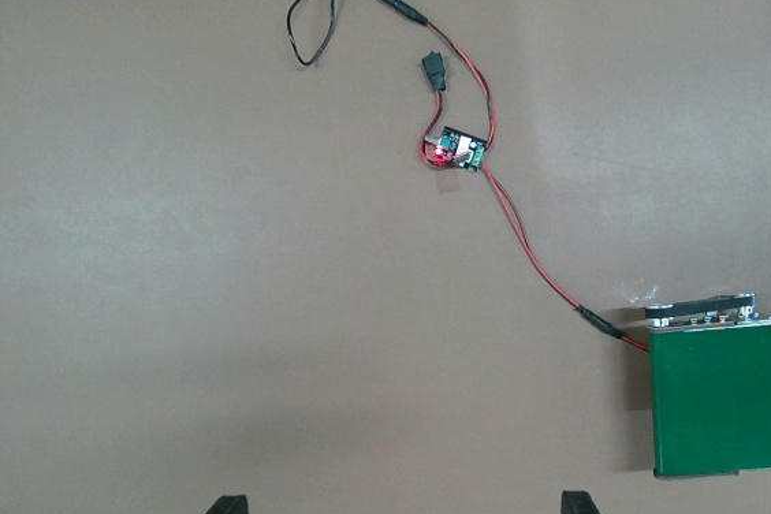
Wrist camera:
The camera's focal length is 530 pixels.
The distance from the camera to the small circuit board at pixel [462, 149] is 22.2 inches.
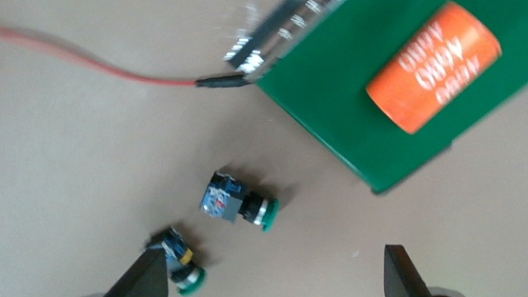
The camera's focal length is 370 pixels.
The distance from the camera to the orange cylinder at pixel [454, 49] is 9.4 inches.
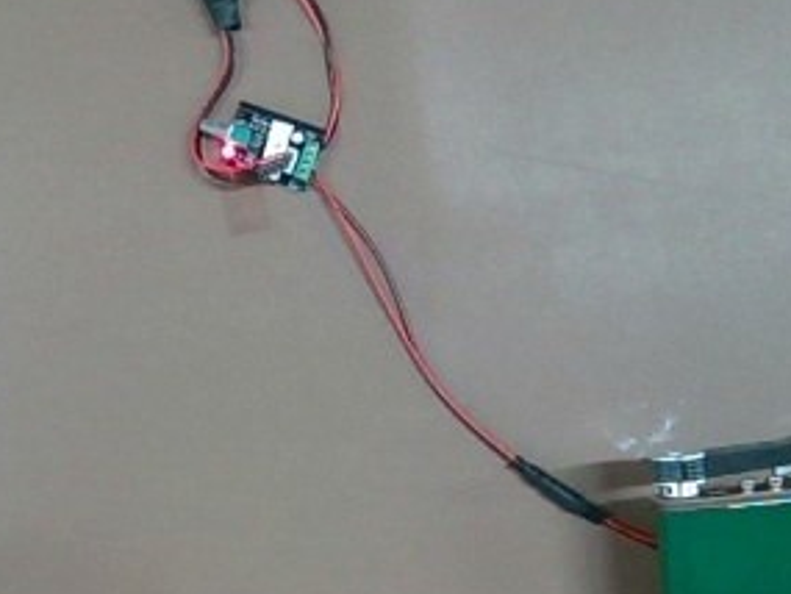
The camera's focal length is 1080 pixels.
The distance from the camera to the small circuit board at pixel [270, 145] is 22.5 inches.
